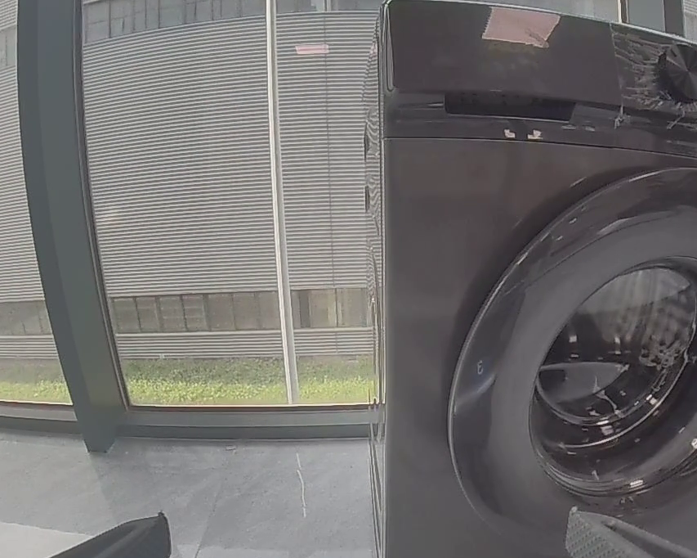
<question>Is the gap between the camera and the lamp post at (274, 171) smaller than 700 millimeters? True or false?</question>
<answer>false</answer>
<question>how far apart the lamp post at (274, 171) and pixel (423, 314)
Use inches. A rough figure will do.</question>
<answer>Around 28 inches, point to point.</answer>
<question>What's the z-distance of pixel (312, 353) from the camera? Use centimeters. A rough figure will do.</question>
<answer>Approximately 112 centimeters.</answer>
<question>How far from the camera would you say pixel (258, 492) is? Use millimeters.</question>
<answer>About 898 millimeters from the camera.</answer>
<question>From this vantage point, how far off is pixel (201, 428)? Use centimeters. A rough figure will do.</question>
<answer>Somewhere near 109 centimeters.</answer>
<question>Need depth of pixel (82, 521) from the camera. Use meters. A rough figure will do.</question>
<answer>I'd estimate 0.77 meters.</answer>
